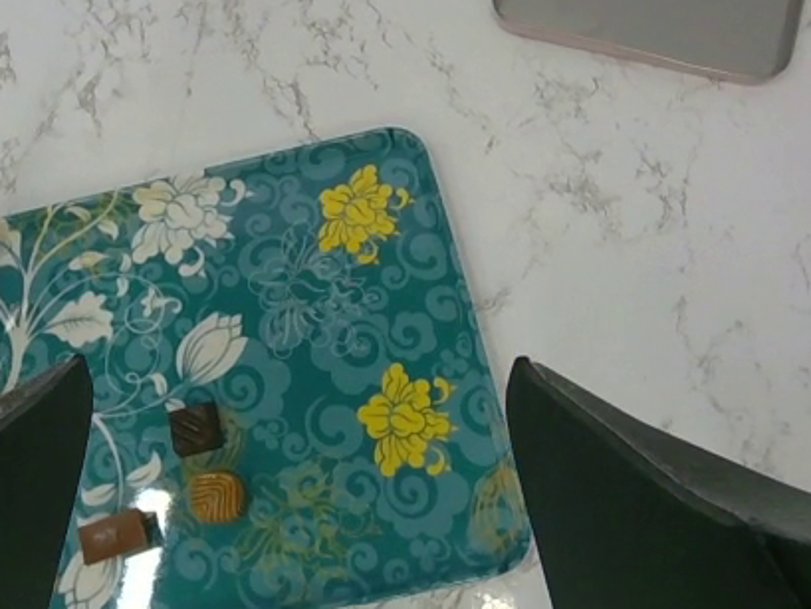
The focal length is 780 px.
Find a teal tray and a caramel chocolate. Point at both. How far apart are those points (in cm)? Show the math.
Teal tray: at (282, 286), depth ≈ 46.6 cm
Caramel chocolate: at (119, 534), depth ≈ 41.2 cm
Gap across the image ≈ 15.7 cm
Depth gap = 46.6 - 41.2 = 5.4 cm
Total distance = √(gap across the image² + depth gap²) = √(15.7² + 5.4²) = 16.6 cm
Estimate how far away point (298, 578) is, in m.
0.408
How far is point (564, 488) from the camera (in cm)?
11.7
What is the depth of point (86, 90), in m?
0.542
